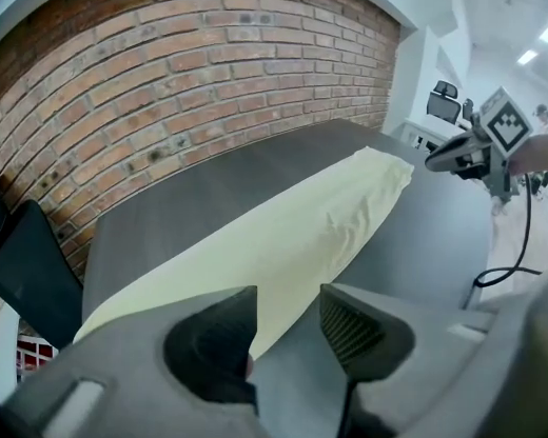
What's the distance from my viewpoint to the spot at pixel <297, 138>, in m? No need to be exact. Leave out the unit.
0.58
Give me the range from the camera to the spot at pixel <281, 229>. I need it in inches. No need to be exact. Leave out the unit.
12
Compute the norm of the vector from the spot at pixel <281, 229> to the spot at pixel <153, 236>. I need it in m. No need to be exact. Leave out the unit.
0.30
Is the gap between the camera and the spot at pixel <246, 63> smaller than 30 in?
Yes
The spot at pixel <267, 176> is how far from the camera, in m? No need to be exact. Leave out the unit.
0.43
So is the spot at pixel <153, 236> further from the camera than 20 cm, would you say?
Yes
